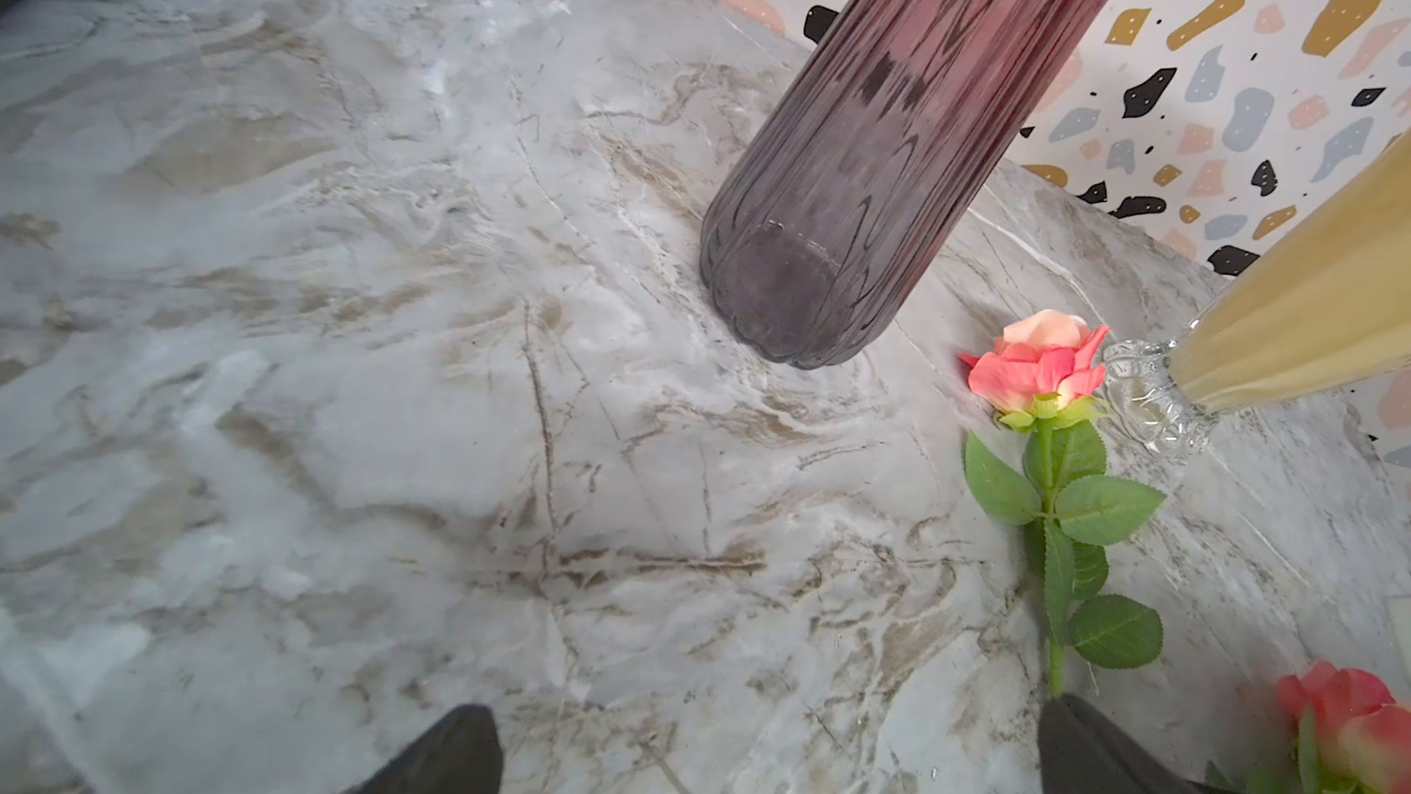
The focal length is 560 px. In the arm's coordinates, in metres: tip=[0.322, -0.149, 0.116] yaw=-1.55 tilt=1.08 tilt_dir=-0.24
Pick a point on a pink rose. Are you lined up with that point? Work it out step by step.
Pink rose: at (1041, 361)
Going straight down, the gripper lands at: (617, 753)
Error right in the image ≈ 0.193 m
Error up in the image ≈ 0.173 m
Image right, in the arm's axes = (cos(yaw), sin(yaw)) = (cos(-1.55), sin(-1.55)) = (0.021, -1.000)
Image up, in the arm's axes = (-sin(yaw), cos(yaw)) = (1.000, 0.021)
Move = error right × image right + error up × image up = 0.193 × (0.021, -1.000) + 0.173 × (1.000, 0.021) = (0.177, -0.189) m
Goal = tip + move = (0.322, -0.149) + (0.177, -0.189) = (0.499, -0.338) m
Distance to move = √(0.177² + (-0.189)²) = 0.259 m
Lined up (within 0.02 m)? 0.259 ≥ 0.02, so no
